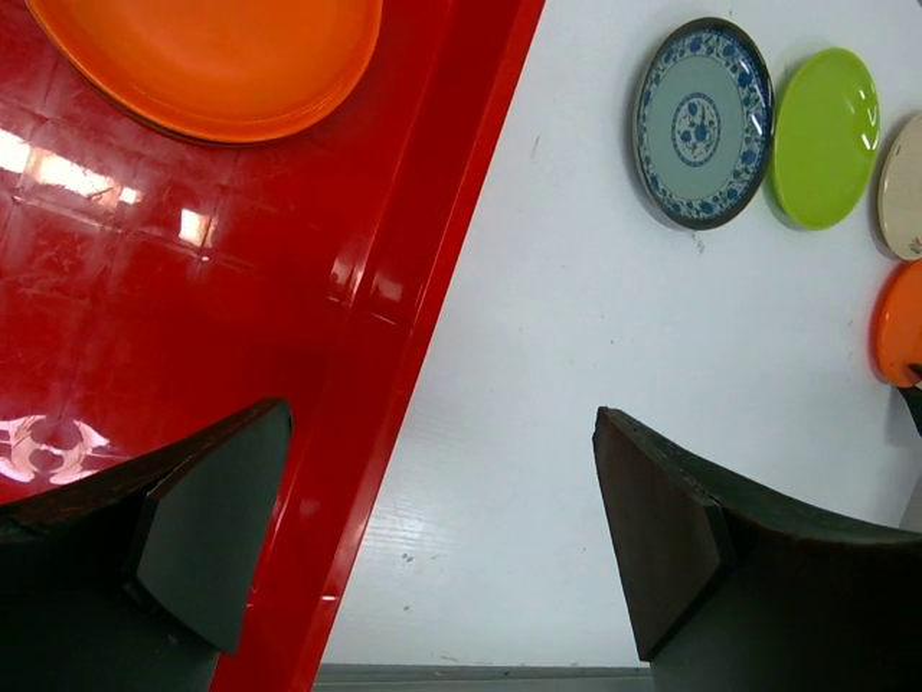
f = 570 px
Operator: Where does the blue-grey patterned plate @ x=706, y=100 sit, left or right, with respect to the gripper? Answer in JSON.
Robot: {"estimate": "right"}
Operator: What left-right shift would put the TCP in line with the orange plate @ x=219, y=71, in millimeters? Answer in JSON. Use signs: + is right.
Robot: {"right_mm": -102}
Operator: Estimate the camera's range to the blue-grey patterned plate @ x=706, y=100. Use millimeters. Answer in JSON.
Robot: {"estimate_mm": 432}
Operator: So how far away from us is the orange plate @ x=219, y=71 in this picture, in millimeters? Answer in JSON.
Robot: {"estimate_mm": 247}
